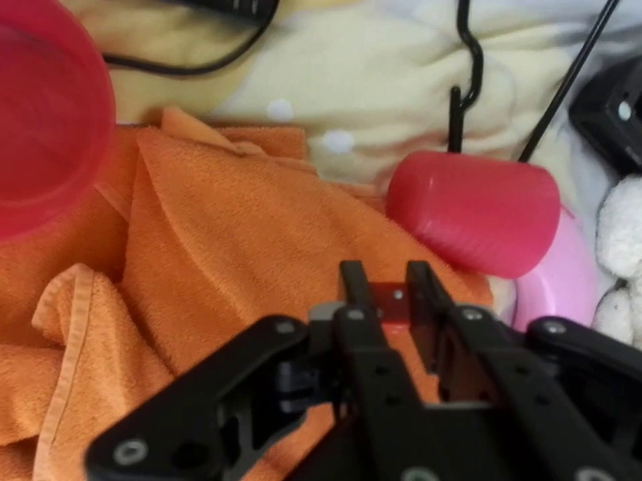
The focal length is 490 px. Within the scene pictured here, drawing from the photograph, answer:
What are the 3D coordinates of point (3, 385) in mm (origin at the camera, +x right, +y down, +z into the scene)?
(-161, 74, 240)

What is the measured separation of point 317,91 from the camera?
29.8 centimetres

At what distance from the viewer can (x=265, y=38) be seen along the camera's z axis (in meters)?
0.287

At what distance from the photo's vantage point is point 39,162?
10.04 inches

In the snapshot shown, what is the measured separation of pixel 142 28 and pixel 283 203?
12.4 centimetres

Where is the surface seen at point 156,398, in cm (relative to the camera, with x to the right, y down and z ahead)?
(-3.2, 3.1, 9.3)

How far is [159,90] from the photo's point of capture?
0.894ft

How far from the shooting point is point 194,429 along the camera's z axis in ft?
0.282

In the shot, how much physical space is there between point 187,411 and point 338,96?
24.8 cm

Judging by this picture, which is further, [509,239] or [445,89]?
[445,89]

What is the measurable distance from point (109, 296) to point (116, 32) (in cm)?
14.2

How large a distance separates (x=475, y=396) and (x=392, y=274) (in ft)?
0.576

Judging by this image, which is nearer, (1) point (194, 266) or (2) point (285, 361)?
(2) point (285, 361)

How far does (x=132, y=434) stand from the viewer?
8.3 cm

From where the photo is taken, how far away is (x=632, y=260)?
0.377m

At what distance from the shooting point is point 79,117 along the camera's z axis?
0.256m

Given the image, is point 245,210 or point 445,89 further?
point 445,89

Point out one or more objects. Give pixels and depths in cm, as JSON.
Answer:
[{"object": "red cup", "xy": [473, 214], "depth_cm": 28.6}, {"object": "pink bowl", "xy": [85, 153], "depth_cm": 25.8}]
